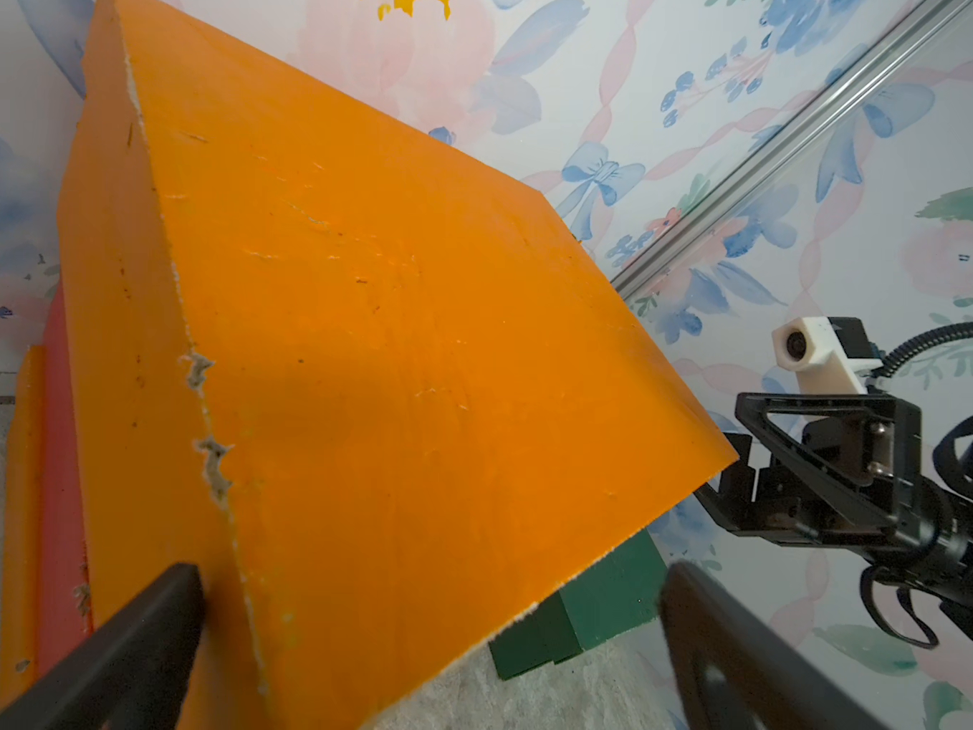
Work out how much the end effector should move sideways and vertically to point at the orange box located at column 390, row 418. 13 mm left / 1 mm up.
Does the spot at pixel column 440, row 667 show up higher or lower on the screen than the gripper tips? Lower.
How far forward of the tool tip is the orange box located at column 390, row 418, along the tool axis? ~46 mm.
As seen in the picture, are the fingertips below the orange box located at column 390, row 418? Yes.
